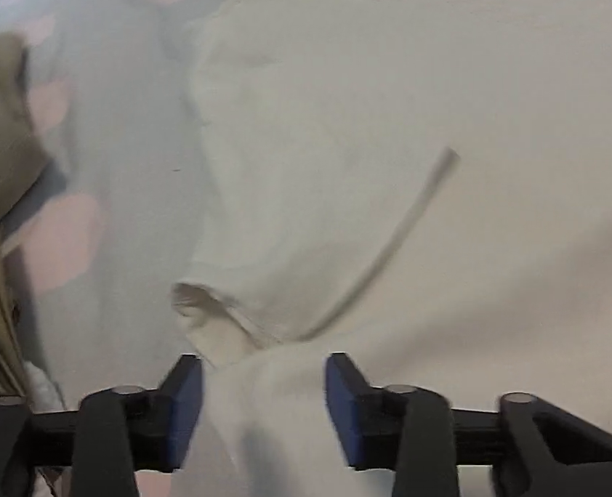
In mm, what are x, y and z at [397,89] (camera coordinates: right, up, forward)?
(55, 94, 313)

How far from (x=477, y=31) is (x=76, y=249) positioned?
28.8 centimetres

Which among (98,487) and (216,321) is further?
(216,321)

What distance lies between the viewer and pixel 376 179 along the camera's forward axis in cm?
28.2

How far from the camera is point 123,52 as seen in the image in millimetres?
398

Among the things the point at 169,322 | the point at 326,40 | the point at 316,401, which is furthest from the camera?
the point at 326,40

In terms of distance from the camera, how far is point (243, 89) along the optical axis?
1.113 feet

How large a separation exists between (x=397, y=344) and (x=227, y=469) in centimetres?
9.2

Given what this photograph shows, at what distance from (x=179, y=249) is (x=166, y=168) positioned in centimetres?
6.1

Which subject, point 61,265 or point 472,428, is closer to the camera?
point 472,428

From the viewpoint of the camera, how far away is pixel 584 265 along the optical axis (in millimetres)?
236

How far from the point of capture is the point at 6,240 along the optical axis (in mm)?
313

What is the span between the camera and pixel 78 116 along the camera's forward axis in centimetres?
36.7

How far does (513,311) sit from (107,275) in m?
0.208

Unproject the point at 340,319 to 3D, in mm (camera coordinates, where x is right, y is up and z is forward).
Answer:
(16, -32, 246)

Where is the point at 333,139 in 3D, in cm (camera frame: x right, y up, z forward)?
(1.6, 6.1, 30.3)

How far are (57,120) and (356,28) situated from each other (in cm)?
22.6

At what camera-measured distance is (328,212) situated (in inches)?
10.89

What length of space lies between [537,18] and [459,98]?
0.343ft

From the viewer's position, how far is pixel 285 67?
0.343 metres

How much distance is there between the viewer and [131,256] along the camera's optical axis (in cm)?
28.8

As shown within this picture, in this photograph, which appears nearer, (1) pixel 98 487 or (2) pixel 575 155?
(1) pixel 98 487

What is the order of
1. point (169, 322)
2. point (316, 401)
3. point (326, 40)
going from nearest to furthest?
point (316, 401)
point (169, 322)
point (326, 40)
